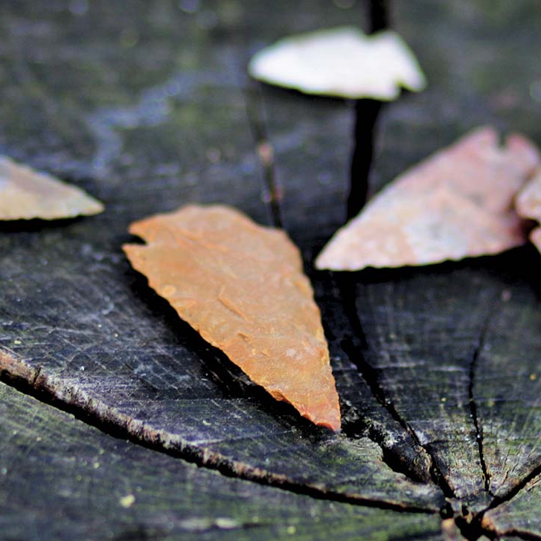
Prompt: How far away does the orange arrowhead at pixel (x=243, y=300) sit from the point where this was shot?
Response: approximately 13 cm

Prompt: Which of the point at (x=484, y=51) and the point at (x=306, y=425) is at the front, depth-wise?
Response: the point at (x=306, y=425)

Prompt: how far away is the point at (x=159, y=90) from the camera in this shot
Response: approximately 17 cm

